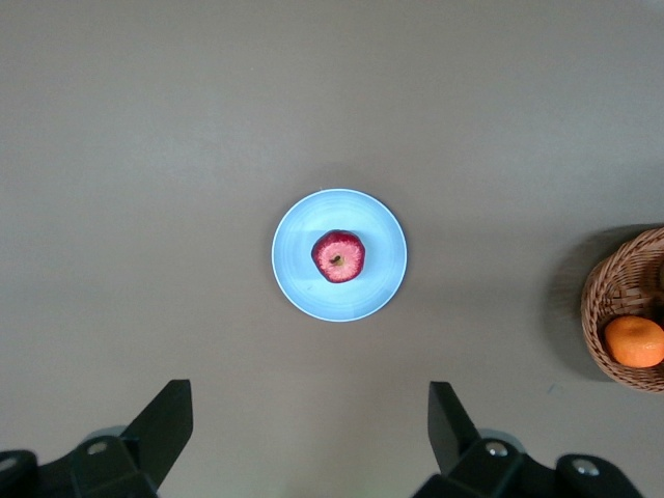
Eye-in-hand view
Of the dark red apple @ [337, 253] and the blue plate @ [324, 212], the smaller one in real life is the dark red apple.
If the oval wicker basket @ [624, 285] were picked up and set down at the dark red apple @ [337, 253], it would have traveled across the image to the left.
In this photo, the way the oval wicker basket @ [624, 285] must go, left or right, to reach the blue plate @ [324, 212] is left.
